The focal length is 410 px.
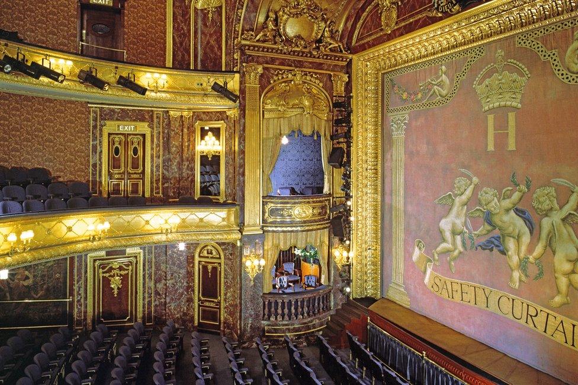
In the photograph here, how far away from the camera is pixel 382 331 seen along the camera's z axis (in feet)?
31.5

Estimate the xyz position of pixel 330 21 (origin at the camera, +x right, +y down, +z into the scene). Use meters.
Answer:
(1.12, -4.65, 11.07)

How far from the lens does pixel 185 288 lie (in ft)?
38.3

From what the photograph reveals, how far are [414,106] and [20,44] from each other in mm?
8603

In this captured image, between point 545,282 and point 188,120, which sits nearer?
point 545,282

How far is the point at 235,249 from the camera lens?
36.1 ft

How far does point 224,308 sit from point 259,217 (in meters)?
2.77

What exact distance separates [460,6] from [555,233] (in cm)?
477

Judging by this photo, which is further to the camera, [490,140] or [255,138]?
[255,138]

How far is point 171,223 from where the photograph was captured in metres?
10.3

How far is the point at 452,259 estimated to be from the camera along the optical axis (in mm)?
8844

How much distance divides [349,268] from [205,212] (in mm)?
4208

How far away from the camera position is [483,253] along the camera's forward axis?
8211 millimetres

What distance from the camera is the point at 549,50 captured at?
23.3ft

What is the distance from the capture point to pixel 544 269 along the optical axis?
7.13m

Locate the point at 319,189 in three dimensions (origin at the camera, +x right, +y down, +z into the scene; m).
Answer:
(0.99, -0.09, 13.26)

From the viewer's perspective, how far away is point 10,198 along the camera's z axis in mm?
9227

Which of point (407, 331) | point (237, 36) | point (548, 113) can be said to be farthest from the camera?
point (237, 36)

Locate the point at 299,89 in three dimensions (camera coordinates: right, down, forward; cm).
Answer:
(28, -275, 1094)

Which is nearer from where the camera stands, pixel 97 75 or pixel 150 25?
pixel 97 75

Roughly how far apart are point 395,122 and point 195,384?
25.5ft

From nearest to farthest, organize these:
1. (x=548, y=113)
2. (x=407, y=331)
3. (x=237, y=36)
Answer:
(x=548, y=113), (x=407, y=331), (x=237, y=36)

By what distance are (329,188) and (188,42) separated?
571 cm
